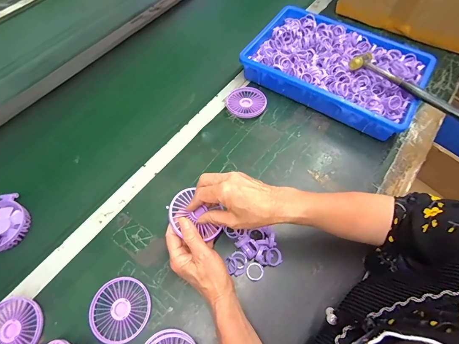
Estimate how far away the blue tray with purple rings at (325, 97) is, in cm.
60.8
